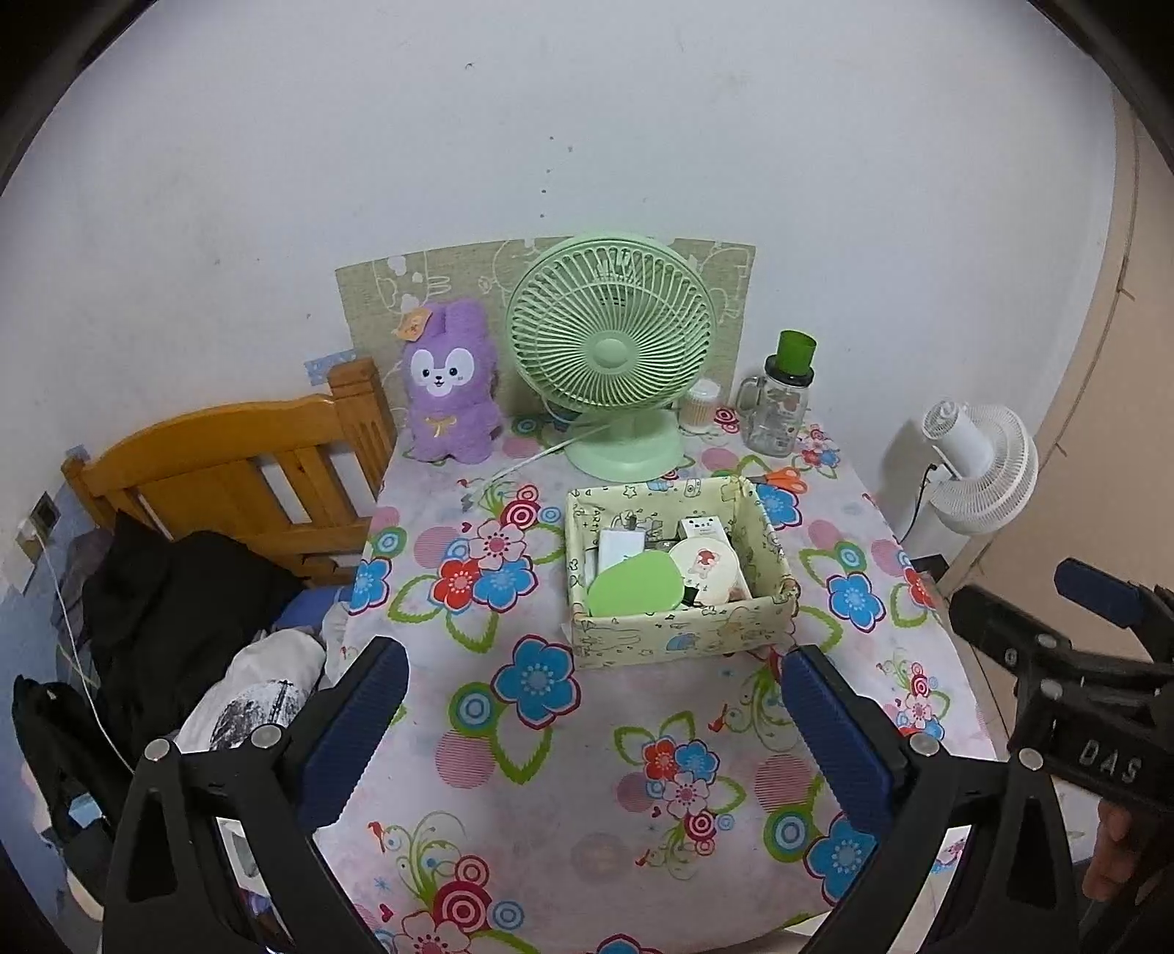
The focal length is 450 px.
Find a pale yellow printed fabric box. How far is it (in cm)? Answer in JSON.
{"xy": [654, 637], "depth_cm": 37.5}
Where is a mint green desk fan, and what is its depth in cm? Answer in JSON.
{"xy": [609, 323], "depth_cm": 40.0}
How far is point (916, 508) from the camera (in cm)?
76.8
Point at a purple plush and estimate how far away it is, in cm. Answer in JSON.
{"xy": [454, 415], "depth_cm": 58.1}
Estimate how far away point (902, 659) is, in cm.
40.6
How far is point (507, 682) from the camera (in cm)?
41.2
